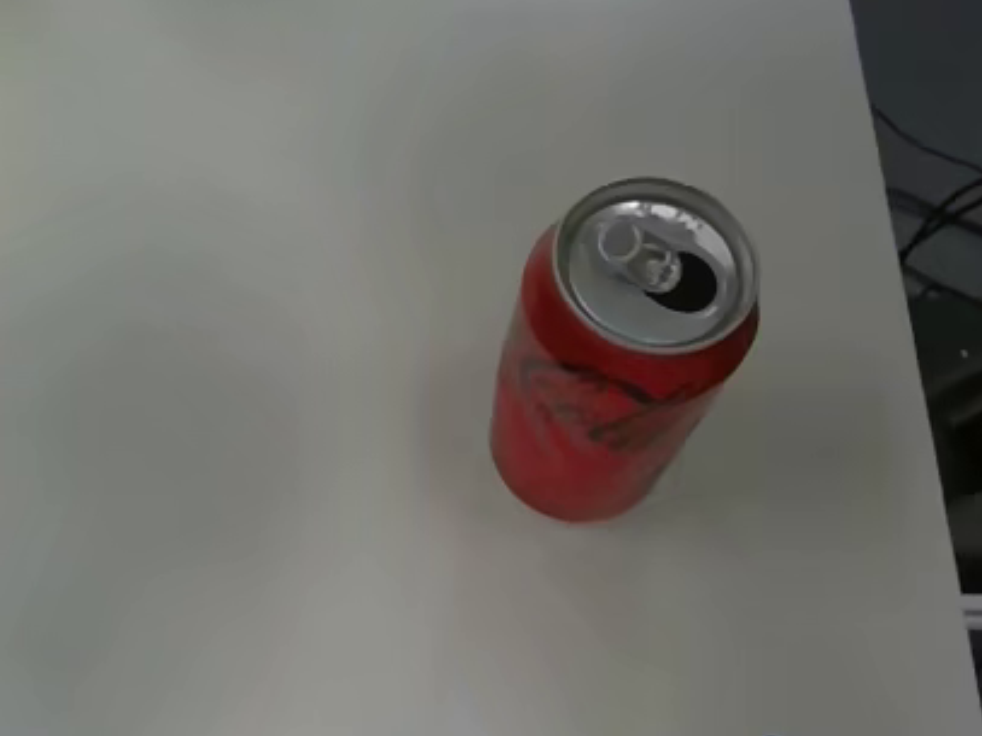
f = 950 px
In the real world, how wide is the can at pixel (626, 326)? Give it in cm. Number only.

6.2

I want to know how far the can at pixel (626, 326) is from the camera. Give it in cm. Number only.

24.4

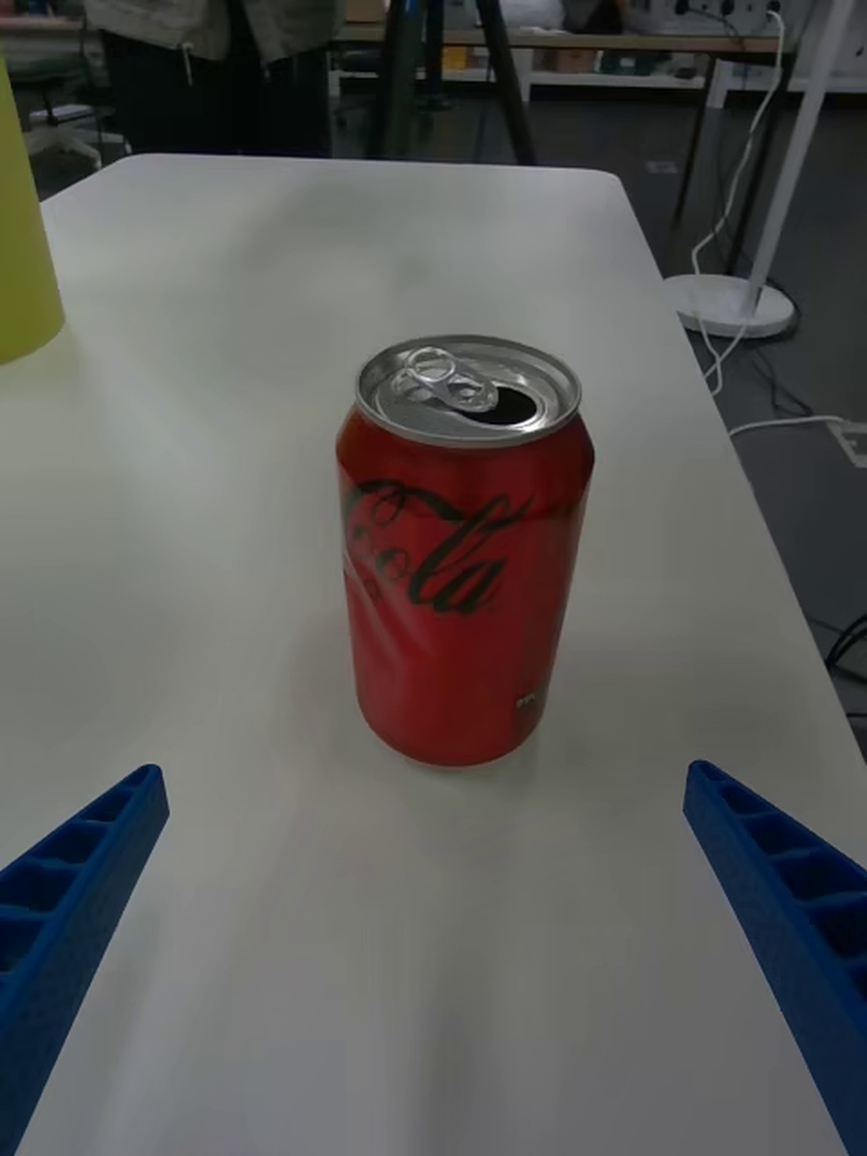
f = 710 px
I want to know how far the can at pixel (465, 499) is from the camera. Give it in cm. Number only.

15.9

